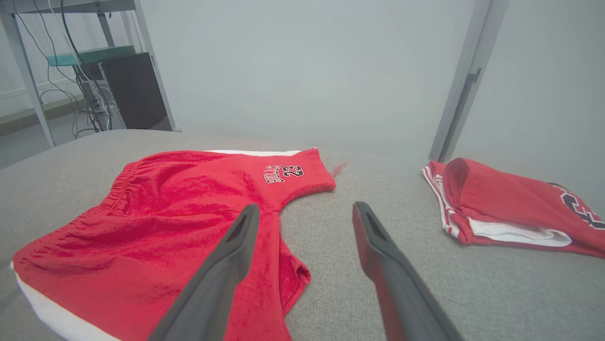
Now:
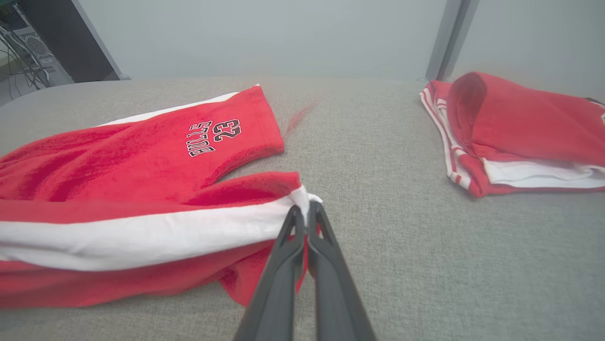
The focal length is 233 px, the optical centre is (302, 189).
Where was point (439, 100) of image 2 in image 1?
[437, 175]
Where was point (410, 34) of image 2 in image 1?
[416, 125]
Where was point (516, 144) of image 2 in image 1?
[493, 209]
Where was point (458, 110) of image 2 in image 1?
[451, 183]
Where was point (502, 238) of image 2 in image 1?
[484, 275]
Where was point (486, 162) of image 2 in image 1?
[470, 219]
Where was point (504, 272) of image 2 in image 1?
[485, 298]
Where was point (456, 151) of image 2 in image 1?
[449, 211]
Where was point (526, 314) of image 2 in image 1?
[502, 328]
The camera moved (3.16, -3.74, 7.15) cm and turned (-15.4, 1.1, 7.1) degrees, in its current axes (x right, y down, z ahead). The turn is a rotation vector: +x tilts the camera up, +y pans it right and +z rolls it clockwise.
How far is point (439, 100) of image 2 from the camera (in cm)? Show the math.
In image 1: (437, 175)
Lens distortion: small
With the camera's turn undone = (437, 175) rotated by (15.4, -1.1, -7.1) degrees = (433, 92)
Shift in y = 92 - 100 = -8 px, too small to triangulate
Depth by eye ≈ 27.3 cm
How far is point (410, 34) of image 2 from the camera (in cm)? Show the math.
In image 1: (416, 125)
Lens distortion: small
With the camera's turn undone = (416, 125) rotated by (15.4, -1.1, -7.1) degrees = (411, 36)
Shift in y = 36 - 34 = 2 px, too small to triangulate
Depth by eye ≈ 53.9 cm
